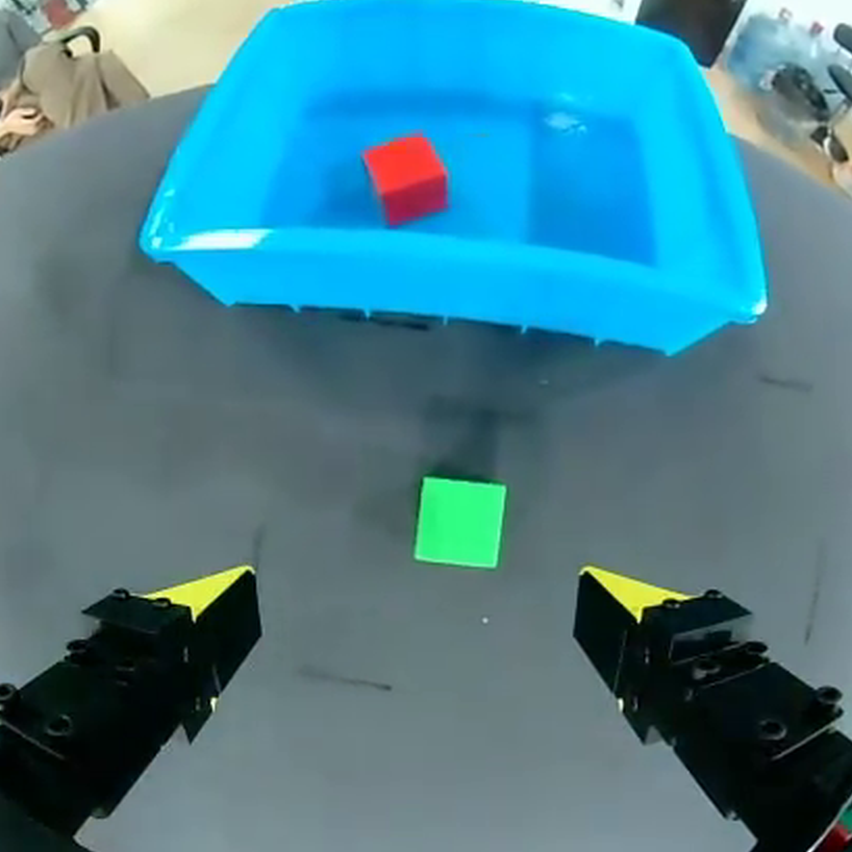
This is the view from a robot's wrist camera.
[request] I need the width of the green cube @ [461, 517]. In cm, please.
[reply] 3.1 centimeters
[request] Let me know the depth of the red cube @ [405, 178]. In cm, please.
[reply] 16.7 centimeters
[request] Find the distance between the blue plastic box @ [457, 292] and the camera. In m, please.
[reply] 0.156 meters
